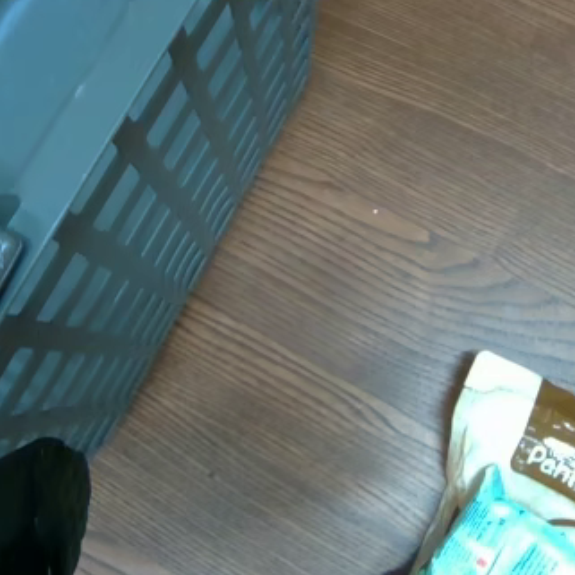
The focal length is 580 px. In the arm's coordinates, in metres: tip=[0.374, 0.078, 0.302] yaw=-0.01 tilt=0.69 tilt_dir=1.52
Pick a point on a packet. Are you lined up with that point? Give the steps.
Packet: at (550, 457)
Where the gripper would land if lowered straight down: (339, 421)
Offset right in the picture ~ 0.127 m
Offset up in the picture ~ -0.019 m
Picture right, in the arm's axes = (cos(yaw), sin(yaw)) = (cos(-0.01), sin(-0.01)) = (1.000, -0.010)
Picture up, in the arm's axes = (-sin(yaw), cos(yaw)) = (0.010, 1.000)
Move = offset right * picture right + offset up * picture up = 0.127 * (1.000, -0.010) + (-0.019) * (0.010, 1.000) = (0.127, -0.020) m
New position = tip + move = (0.374, 0.078) + (0.127, -0.020) = (0.501, 0.058) m
Length of the move = sqrt(0.127**2 + (-0.020)**2) = 0.129 m
Lined up (within 0.02 m)? 0.129 >= 0.02, so no
